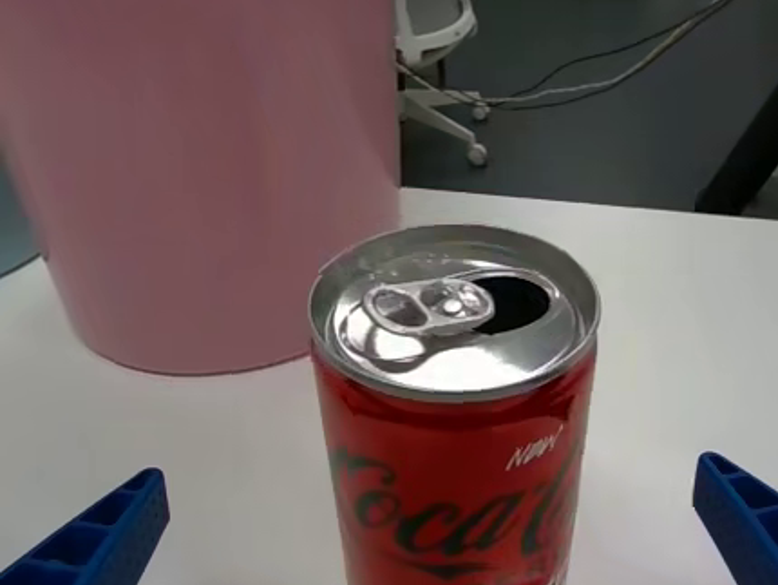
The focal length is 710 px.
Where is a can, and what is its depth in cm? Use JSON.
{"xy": [458, 475], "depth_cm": 11.6}
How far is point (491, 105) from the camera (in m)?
2.86
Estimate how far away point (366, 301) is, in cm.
12.6
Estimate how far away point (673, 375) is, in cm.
26.1
